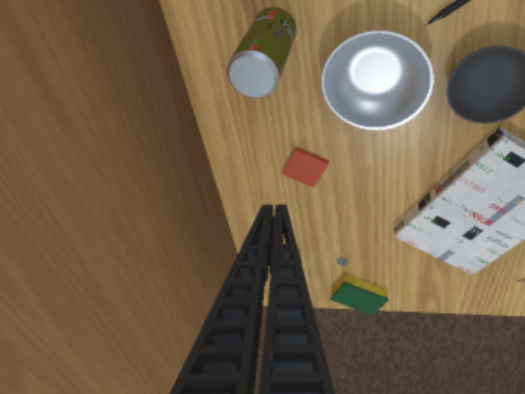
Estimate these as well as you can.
range to the can at pixel x=263, y=54 from gripper tips ... 25.1cm
the bowl at pixel x=377, y=80 lateral displacement relative to the gripper ... right: 10.7cm
fingertip distance (the bowl at pixel x=492, y=84) ... 43.9cm
